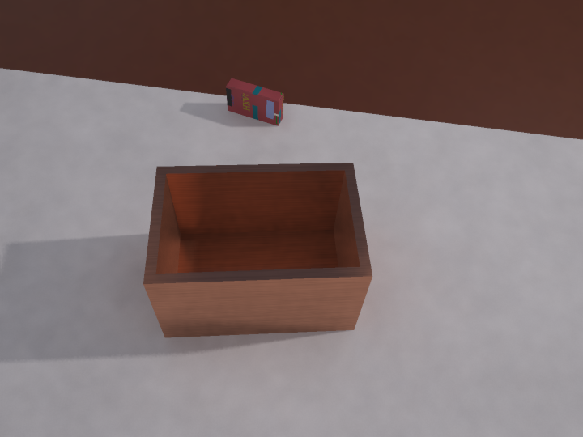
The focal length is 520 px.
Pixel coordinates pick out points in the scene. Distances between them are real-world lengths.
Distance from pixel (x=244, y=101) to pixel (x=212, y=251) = 18 cm
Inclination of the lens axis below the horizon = 55°
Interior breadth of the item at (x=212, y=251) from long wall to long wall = 9 cm
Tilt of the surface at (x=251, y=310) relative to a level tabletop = 90°
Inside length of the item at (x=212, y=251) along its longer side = 14 cm
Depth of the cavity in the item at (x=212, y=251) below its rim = 8 cm
